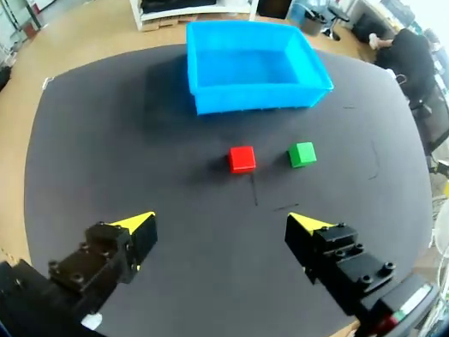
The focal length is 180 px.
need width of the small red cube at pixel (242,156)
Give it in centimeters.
Roughly 3.2 cm
